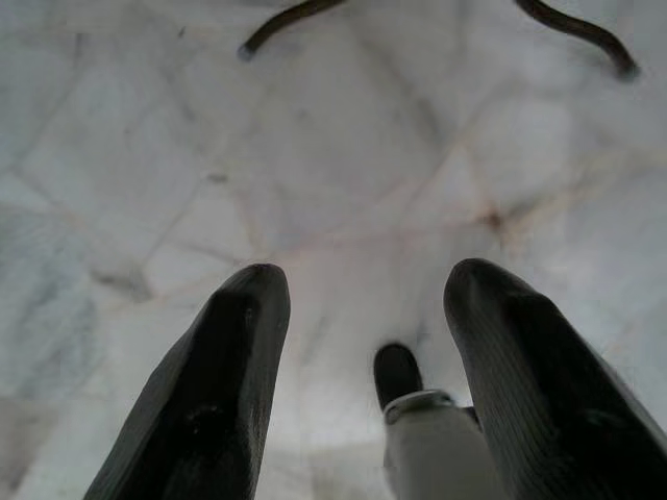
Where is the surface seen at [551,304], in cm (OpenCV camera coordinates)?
(3.7, 0.9, 7.3)

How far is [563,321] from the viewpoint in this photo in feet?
0.226

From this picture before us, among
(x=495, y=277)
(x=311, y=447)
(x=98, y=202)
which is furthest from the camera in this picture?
(x=98, y=202)

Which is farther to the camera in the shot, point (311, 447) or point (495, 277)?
point (311, 447)

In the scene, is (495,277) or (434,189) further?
(434,189)

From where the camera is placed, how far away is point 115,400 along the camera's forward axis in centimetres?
69.9

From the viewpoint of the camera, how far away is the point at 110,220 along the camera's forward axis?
0.767 metres

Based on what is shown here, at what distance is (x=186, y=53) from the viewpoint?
2.616 feet

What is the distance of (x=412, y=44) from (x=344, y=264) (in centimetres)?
43.0

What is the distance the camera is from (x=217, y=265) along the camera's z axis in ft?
2.313

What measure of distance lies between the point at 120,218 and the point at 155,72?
0.944 feet

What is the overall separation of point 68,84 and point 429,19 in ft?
2.308

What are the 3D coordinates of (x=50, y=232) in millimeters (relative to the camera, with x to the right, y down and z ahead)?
(-536, -35, 783)

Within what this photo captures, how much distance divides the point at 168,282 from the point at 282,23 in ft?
1.577

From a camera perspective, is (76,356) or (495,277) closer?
(495,277)

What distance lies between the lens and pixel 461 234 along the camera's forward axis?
673 mm

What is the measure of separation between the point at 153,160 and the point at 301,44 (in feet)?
1.151

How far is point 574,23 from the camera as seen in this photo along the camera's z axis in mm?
591

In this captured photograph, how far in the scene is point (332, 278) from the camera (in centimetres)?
68.1

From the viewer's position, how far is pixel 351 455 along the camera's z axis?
65.1 cm

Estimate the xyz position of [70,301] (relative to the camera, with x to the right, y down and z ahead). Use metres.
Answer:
(-0.470, 0.088, 0.738)

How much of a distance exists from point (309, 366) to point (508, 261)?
0.354 meters

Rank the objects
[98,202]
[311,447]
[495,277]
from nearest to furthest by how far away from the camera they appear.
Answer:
[495,277], [311,447], [98,202]
